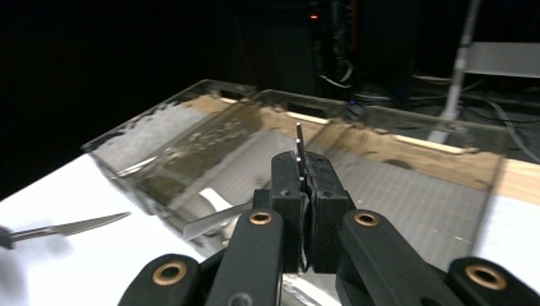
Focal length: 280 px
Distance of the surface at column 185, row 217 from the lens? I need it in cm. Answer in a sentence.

The surface at column 185, row 217 sits about 37.6 cm away.

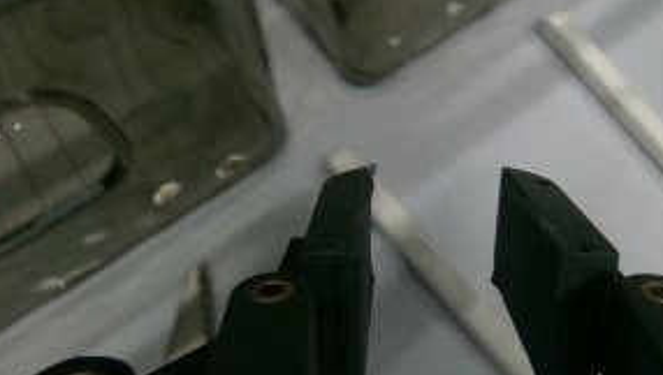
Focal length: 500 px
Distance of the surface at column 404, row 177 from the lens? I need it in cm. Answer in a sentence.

The surface at column 404, row 177 sits about 13.3 cm away.

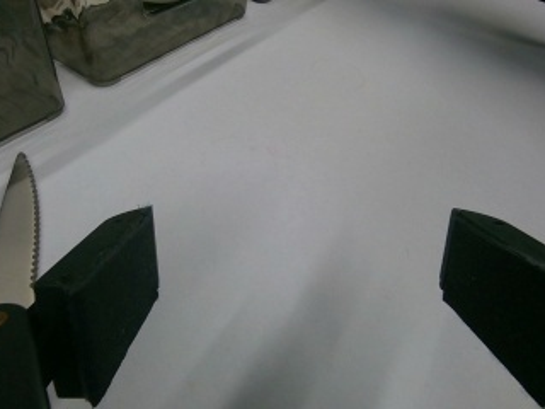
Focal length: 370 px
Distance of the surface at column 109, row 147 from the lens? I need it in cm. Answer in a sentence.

The surface at column 109, row 147 sits about 18.7 cm away.

